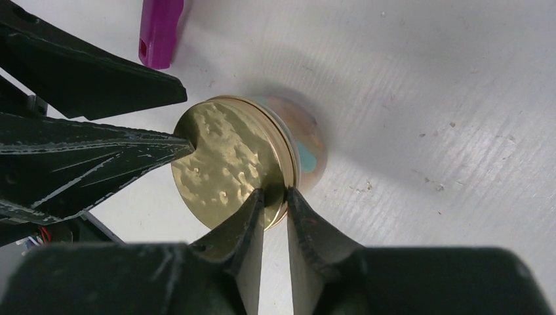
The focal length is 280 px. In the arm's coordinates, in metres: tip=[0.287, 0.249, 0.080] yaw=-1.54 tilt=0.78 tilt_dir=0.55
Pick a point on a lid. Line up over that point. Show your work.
Lid: pixel (223, 164)
Where the gripper would land: (275, 193)
Gap right in the image ~ -0.033 m
Gap up in the image ~ 0.013 m
Image right, in the arm's axes = (cos(yaw), sin(yaw)) = (cos(-1.54), sin(-1.54)) = (0.031, -1.000)
Image up, in the arm's axes = (-sin(yaw), cos(yaw)) = (1.000, 0.031)
Move = gap right * image right + gap up * image up = -0.033 * (0.031, -1.000) + 0.013 * (1.000, 0.031) = (0.012, 0.033) m
Goal = tip + move = (0.287, 0.249) + (0.012, 0.033) = (0.299, 0.282) m
Length of the move = sqrt(0.012**2 + 0.033**2) = 0.035 m
Lined up before moving (within 0.02 m)? 0.035 >= 0.02, so no
